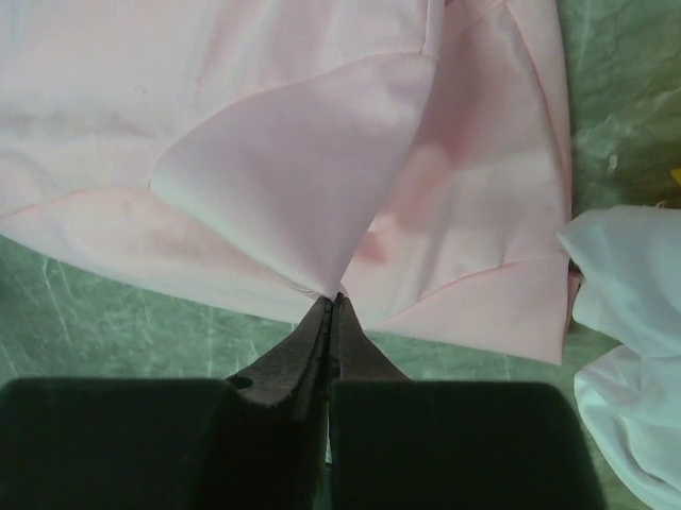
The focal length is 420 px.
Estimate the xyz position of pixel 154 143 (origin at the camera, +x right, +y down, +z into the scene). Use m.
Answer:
(-0.132, -0.074, 0.282)

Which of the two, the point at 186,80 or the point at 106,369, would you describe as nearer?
the point at 186,80

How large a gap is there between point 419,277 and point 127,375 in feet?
1.289

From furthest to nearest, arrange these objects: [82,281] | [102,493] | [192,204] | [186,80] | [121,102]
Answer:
[82,281]
[121,102]
[186,80]
[192,204]
[102,493]

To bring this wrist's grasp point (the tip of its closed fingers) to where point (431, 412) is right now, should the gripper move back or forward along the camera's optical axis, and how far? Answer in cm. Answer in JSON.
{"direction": "back", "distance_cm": 11.7}

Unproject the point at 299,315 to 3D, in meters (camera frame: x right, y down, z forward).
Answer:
(-0.036, 0.045, 0.305)

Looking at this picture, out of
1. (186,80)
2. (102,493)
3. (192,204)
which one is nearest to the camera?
(102,493)

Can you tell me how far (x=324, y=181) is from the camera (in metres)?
0.171

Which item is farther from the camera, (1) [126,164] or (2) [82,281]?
(2) [82,281]

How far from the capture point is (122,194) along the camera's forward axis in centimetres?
31.5

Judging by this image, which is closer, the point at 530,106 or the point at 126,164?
the point at 530,106

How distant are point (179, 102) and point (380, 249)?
15.8cm

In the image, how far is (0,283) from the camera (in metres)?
0.476

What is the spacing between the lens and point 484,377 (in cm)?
29.0

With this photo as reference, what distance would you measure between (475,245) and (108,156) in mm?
264

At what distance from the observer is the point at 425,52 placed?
188mm

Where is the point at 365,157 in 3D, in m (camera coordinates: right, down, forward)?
(0.007, -0.040, 0.177)

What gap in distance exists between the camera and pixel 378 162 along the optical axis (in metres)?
0.178

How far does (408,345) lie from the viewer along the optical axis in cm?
30.1

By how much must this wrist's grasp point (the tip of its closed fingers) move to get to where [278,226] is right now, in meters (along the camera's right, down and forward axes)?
(-0.022, -0.029, 0.013)

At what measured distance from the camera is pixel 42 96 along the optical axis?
301 mm

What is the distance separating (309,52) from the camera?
0.693ft

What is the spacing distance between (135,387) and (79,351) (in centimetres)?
55.2

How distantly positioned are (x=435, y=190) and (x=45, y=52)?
0.927 feet

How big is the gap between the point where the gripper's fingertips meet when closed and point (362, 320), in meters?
0.130

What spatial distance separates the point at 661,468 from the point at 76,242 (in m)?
0.413

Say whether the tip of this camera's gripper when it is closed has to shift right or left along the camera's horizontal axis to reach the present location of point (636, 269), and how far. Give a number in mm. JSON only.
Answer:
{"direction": "right", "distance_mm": 106}
